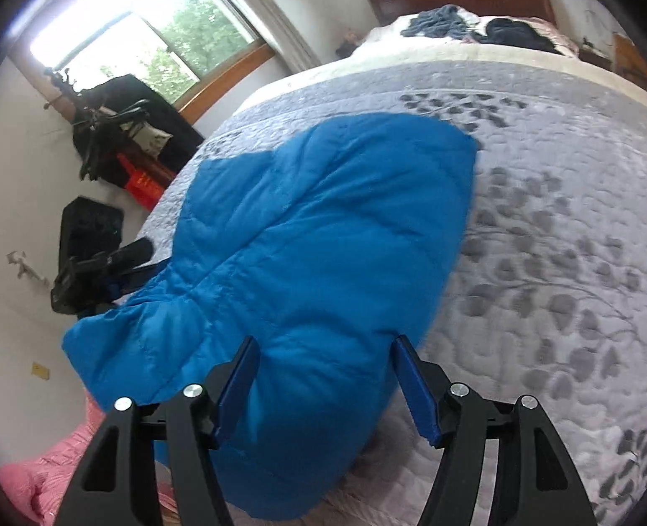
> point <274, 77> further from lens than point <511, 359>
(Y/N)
Y
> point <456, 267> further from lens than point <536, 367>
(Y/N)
Y
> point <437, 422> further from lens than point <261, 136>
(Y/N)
N
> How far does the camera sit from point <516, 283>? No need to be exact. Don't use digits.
fifteen centimetres
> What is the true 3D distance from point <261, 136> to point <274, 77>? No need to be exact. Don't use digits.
one hundred sixty-four centimetres
